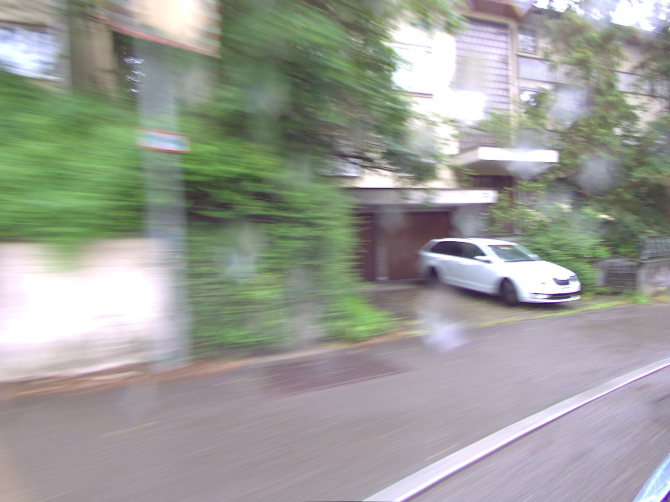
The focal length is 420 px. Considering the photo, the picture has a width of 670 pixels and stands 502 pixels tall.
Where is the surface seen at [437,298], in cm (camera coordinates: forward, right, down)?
(1031, 258, 113)

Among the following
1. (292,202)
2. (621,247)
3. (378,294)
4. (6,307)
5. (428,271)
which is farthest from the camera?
(621,247)

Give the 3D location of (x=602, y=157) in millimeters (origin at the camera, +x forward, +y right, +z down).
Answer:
(13730, 9075, -3037)

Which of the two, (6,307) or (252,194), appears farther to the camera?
(252,194)

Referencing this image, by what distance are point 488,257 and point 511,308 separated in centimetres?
152

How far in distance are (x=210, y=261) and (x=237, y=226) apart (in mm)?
559

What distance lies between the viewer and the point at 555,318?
802cm

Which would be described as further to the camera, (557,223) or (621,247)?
(621,247)

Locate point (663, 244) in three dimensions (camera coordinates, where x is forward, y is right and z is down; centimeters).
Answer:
(1090, 888, -17)

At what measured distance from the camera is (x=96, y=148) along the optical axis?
173 inches

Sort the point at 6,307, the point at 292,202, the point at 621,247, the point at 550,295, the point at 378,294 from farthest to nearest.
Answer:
1. the point at 621,247
2. the point at 378,294
3. the point at 550,295
4. the point at 292,202
5. the point at 6,307

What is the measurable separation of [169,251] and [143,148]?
1.18 meters

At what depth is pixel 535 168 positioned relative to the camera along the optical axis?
1634 cm

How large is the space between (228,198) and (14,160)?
104 inches

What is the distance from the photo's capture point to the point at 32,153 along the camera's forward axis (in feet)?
16.6

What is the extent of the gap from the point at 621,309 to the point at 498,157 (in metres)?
6.11

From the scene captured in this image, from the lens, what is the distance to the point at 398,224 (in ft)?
46.6

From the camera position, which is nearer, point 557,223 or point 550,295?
point 550,295

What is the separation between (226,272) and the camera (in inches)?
198

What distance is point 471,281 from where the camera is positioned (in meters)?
10.6

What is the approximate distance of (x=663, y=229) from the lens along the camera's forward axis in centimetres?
1301

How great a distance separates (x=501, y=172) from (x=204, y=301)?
44.2 ft

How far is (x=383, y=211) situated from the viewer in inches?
551
